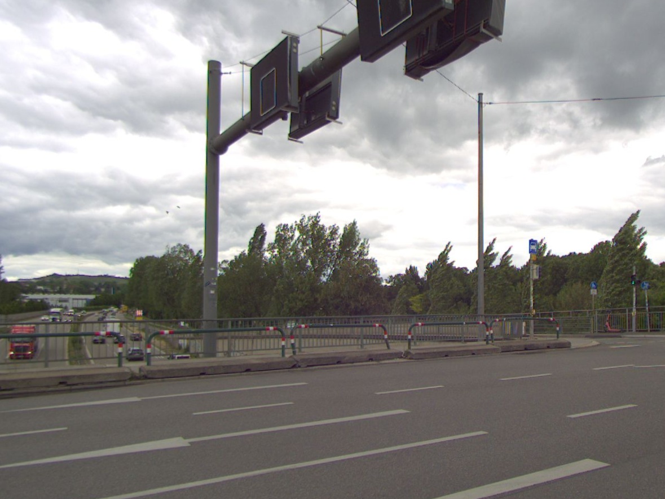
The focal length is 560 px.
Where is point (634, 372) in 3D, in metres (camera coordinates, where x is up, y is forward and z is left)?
(-2.34, 10.29, -5.99)

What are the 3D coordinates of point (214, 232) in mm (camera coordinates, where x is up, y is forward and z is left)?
(436, 15842, 3195)

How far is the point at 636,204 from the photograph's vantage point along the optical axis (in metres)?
39.0

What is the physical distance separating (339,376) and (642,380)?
568cm

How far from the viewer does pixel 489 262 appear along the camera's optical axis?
1719 inches

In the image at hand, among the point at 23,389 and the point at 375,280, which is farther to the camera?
the point at 375,280

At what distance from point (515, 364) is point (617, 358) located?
3099 mm

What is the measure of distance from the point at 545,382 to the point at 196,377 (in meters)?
6.76

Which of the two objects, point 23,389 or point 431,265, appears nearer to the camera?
point 23,389

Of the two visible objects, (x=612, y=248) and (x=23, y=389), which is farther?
(x=612, y=248)

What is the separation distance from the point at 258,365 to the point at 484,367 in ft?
16.6

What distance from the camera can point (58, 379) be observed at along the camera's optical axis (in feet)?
35.6

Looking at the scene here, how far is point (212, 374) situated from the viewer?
1186cm

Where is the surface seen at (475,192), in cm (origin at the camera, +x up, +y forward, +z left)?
(278, 2758, -722)

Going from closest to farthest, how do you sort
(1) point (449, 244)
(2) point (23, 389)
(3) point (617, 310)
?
(2) point (23, 389)
(3) point (617, 310)
(1) point (449, 244)

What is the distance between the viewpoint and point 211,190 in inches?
621

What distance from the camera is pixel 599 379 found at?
9.53 m

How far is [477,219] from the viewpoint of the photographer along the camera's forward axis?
88.6 feet

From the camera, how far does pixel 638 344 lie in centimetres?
1677

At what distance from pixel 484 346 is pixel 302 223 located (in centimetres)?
6625

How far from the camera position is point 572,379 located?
973cm

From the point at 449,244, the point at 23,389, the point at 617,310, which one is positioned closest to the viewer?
the point at 23,389

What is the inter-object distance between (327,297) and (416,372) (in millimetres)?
48361
